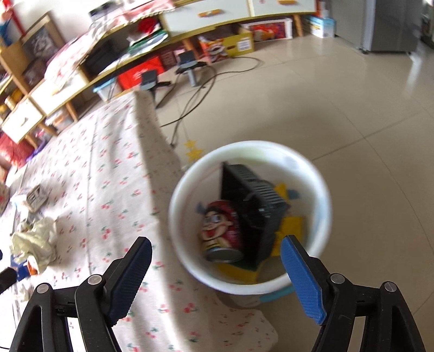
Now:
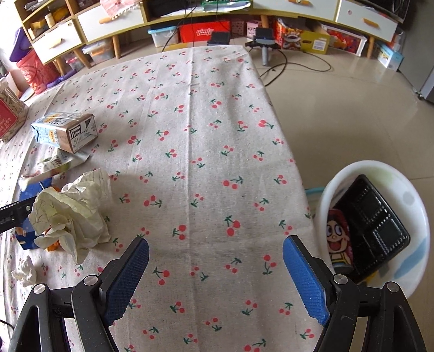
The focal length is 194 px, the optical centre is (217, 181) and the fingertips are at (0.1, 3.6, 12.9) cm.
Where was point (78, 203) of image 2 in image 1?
[34, 237]
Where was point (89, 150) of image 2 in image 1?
[45, 208]
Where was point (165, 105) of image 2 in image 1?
[78, 164]
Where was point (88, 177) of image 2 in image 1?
[38, 222]
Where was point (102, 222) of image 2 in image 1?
[50, 247]
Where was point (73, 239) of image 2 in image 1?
[35, 259]
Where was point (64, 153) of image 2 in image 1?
[31, 214]
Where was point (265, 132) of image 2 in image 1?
[131, 161]
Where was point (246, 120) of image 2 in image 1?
[120, 157]
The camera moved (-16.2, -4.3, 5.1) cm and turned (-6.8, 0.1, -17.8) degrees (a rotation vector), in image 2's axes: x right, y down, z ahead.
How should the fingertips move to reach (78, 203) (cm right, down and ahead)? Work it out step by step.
Match in image 1: (34, 237)
Lens distortion: too large to triangulate
Depth by eye ≈ 13.2 cm
Right of the camera ≈ -11.6 cm
Down from the camera ≈ 1.9 cm
Offset = (right, down, depth) - fingertips = (-11.6, 1.9, 13.2) - (0.1, 3.6, 12.9) = (-11.7, -1.7, 0.3) cm
If I closed now, would that point be between the fingertips? no
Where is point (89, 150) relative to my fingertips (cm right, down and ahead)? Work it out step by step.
Match in image 1: (45, 208)
Lens distortion: too large to triangulate
Depth by eye ≈ 21.0 cm
Right of the camera ≈ -16.6 cm
Down from the camera ≈ -4.0 cm
Offset = (right, down, depth) - fingertips = (-16.6, -4.0, 21.0) - (0.1, 3.6, 12.9) = (-16.7, -7.6, 8.1) cm
If I closed now, would that point be between the fingertips? no
